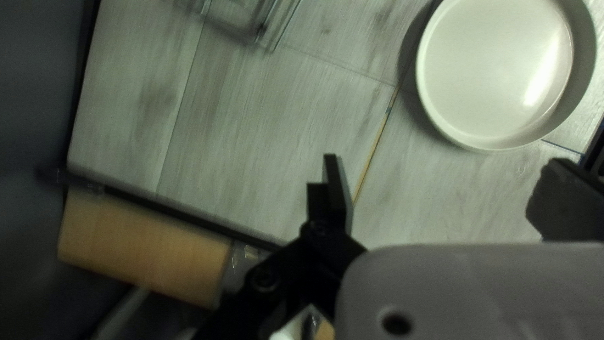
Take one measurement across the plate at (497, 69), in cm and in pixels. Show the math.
Physical size ≈ 26.3 cm
Opposite edges: (415, 76), (591, 76)
Apparent size = 591 - 415 = 176 px
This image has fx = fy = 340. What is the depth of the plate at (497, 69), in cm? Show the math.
Distance = focal length × physical size / apparent size = 340 × 26.3 / 176 = 50.8 cm
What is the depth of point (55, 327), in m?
0.617
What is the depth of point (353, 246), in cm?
9.9
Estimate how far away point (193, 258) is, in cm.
32.0
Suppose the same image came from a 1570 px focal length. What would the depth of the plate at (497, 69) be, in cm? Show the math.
Distance = focal length × physical size / apparent size = 1570 × 26.3 / 176 = 234.6 cm
